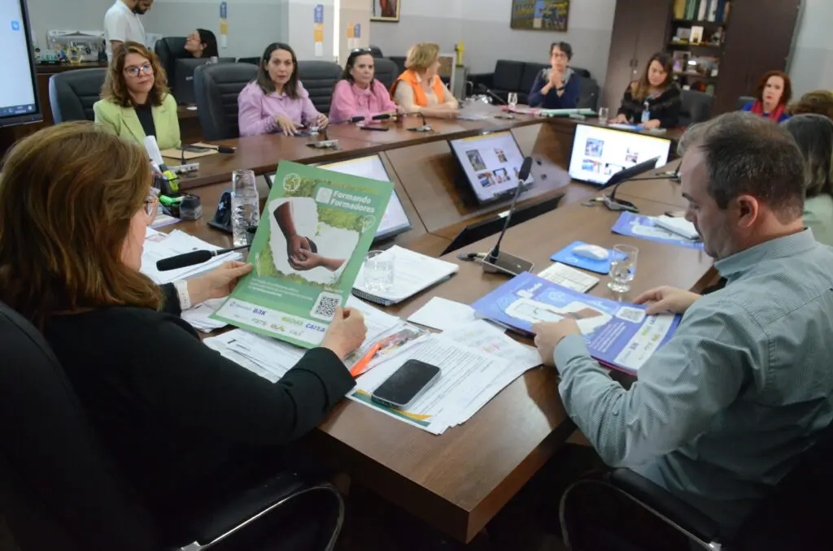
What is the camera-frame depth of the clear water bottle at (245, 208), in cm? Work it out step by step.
Opposite edges: (245, 169), (245, 245)
True size parallel to the image plane ≈ 22.5 cm
Size in the image = 245 - 169 = 76 px
Focal length ≈ 620 px
Distance = focal length · true size / size in the image = 620 · 22.5 / 76 = 183.6 cm
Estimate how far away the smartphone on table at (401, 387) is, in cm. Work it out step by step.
Opposite edges: (384, 405), (429, 363)
True size parallel to the image plane ≈ 10.7 cm
Size in the image = √((429 - 384)² + (405 - 363)²) = 62 px
Distance = focal length · true size / size in the image = 620 · 10.7 / 62 = 107.0 cm
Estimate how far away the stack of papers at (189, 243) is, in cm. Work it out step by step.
Opposite edges: (142, 256), (241, 258)
True size parallel to the image plane ≈ 26.4 cm
Size in the image = √((241 - 142)² + (258 - 256)²) = 99 px
Distance = focal length · true size / size in the image = 620 · 26.4 / 99 = 165.3 cm
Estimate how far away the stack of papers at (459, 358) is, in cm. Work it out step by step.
Opposite edges: (350, 397), (540, 361)
True size parallel to the image plane ≈ 35.9 cm
Size in the image = √((540 - 350)² + (397 - 361)²) = 193 px
Distance = focal length · true size / size in the image = 620 · 35.9 / 193 = 115.3 cm
